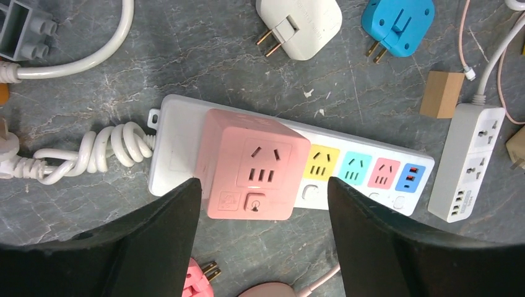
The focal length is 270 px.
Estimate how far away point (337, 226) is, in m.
0.128
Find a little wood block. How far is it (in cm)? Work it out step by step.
Position in the image: (441, 94)
Edges: (436, 117), (447, 72)
Span in the image = √((447 − 436)² + (117 − 72)²) = 46 px
True span ≈ 4.9 cm
Distance from the camera = focal length × true span ÷ span in the image = 270 × 4.9 ÷ 46 = 28.8 cm
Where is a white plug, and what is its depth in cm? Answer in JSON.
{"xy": [303, 25], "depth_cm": 21.7}
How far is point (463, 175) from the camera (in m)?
0.337
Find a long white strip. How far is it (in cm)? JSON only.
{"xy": [179, 142], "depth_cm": 20.1}
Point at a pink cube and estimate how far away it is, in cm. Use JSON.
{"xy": [257, 173], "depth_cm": 16.5}
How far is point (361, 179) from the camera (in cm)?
27.8
